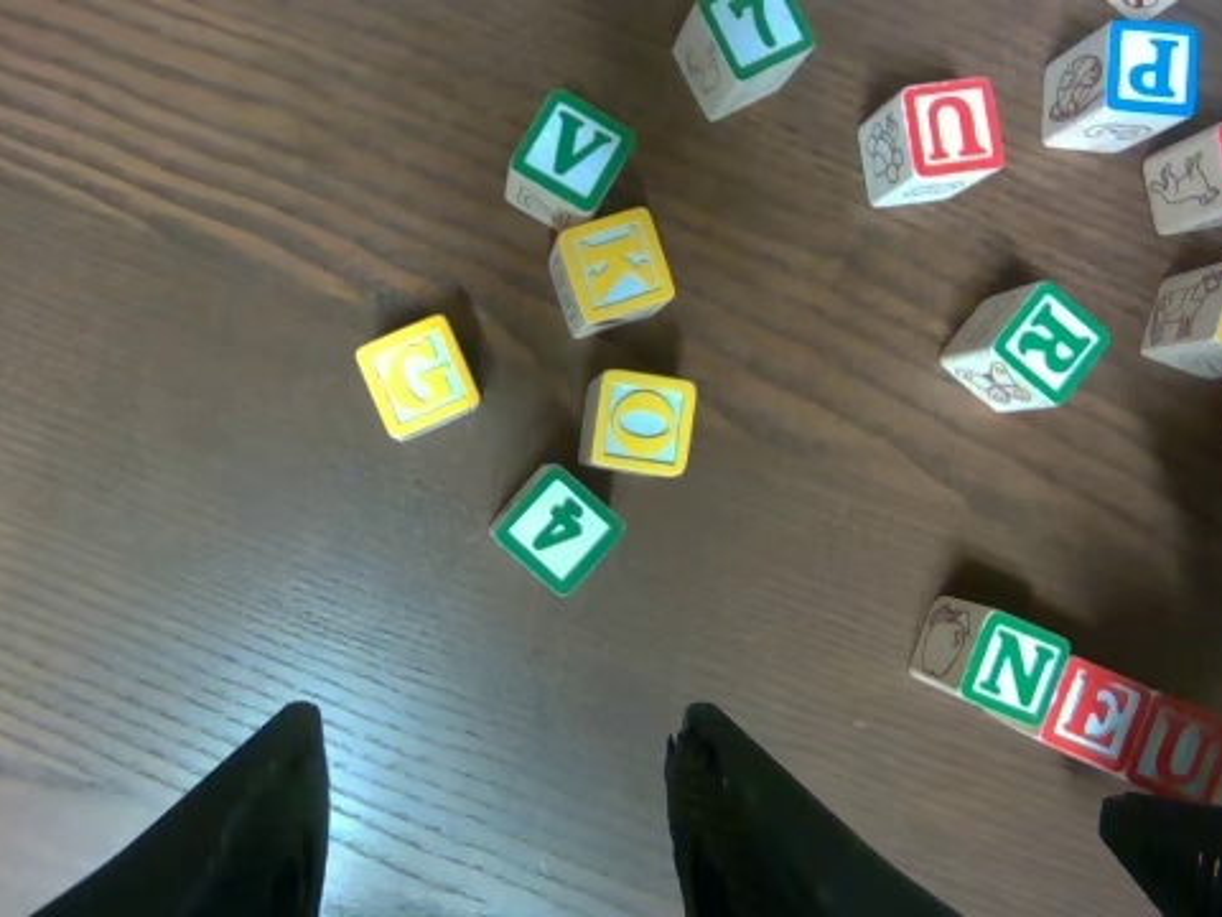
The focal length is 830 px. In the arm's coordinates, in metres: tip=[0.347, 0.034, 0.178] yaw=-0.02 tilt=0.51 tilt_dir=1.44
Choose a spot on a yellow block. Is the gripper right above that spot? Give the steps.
Yellow block: pixel (416, 370)
Going straight down, the gripper lands at: (454, 585)
Error right in the image ≈ -0.013 m
Error up in the image ≈ 0.068 m
Image right, in the arm's axes = (cos(yaw), sin(yaw)) = (cos(-0.02), sin(-0.02)) = (1.000, -0.020)
Image up, in the arm's axes = (-sin(yaw), cos(yaw)) = (0.020, 1.000)
Move = error right × image right + error up × image up = -0.013 × (1.000, -0.020) + 0.068 × (0.020, 1.000) = (-0.012, 0.068) m
Goal = tip + move = (0.347, 0.034) + (-0.012, 0.068) = (0.335, 0.102) m
Distance to move = √((-0.012)² + 0.068²) = 0.069 m
Lined up (within 0.02 m)? 0.069 ≥ 0.02, so no
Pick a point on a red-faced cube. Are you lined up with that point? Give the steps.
Red-faced cube: pixel (1185, 750)
Going straight down, the gripper lands at: (454, 585)
Error right in the image ≈ 0.232 m
Error up in the image ≈ -0.047 m
Image right, in the arm's axes = (cos(yaw), sin(yaw)) = (cos(-0.02), sin(-0.02)) = (1.000, -0.020)
Image up, in the arm's axes = (-sin(yaw), cos(yaw)) = (0.020, 1.000)
Move = error right × image right + error up × image up = 0.232 × (1.000, -0.020) + (-0.047) × (0.020, 1.000) = (0.231, -0.052) m
Goal = tip + move = (0.347, 0.034) + (0.231, -0.052) = (0.578, -0.018) m
Distance to move = √(0.231² + (-0.052)²) = 0.237 m
Lined up (within 0.02 m)? 0.237 ≥ 0.02, so no
